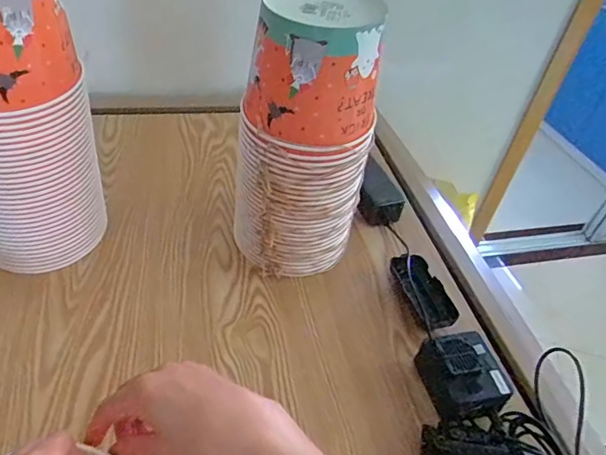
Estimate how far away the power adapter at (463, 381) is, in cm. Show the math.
Edges: (442, 335), (481, 415)
Real span ≈ 9.7 cm
Apparent span = sqrt((481 - 442)^2 + (415 - 335)^2) = 89 px
Focal length ≈ 480 px
Distance from the camera = focal length * real span / apparent span = 480 * 9.7 / 89 = 52.3 cm
